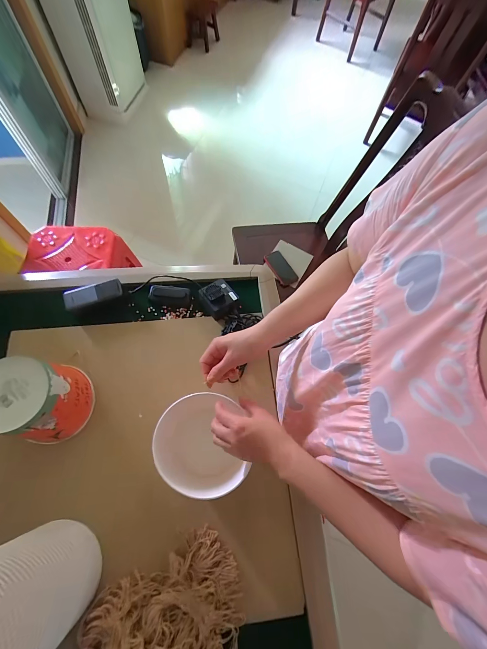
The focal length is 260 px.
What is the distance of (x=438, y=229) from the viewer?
231 millimetres

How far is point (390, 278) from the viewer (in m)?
0.27

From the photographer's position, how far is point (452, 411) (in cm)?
19.7

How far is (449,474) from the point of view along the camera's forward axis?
0.635 ft

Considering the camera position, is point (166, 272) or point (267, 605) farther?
point (166, 272)

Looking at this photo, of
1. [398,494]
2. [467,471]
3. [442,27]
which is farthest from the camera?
[442,27]

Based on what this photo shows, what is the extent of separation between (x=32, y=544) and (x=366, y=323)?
58.2 cm

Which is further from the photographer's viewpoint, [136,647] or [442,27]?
[442,27]

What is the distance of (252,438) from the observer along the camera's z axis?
362 mm

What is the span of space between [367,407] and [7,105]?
2.33 metres

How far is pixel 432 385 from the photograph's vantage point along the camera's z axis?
0.697 feet

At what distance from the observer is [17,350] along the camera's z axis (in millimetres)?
592

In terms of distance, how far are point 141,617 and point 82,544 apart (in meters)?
0.15

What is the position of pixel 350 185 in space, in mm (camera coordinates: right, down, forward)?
(420, -545, 1095)

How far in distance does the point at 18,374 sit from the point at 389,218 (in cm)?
60.5

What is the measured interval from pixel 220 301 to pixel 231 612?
1.940ft

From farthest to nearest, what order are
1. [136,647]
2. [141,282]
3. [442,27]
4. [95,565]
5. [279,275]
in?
[442,27] → [279,275] → [141,282] → [95,565] → [136,647]

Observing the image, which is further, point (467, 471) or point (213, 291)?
point (213, 291)

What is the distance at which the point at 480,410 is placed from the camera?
0.597ft

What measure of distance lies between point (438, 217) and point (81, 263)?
101.2 cm

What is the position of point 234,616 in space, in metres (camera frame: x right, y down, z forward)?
(-0.017, 0.501, 0.411)

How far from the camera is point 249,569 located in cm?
44.4

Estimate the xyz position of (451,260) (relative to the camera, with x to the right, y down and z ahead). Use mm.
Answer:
(164, -49, 215)
